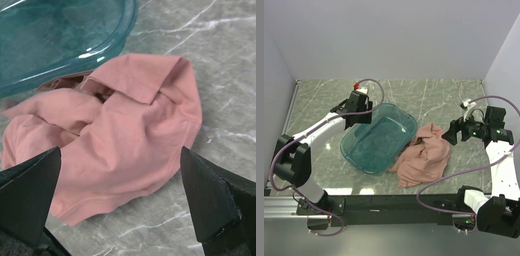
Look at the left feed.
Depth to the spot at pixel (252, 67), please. Depth: 31.1 centimetres.
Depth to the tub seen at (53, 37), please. Depth: 39.4 centimetres.
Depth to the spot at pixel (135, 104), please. Depth: 28.2 centimetres.
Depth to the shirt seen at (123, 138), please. Depth: 25.7 centimetres.
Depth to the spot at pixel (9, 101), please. Depth: 39.7 centimetres.
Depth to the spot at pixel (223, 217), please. Depth: 8.3 centimetres.
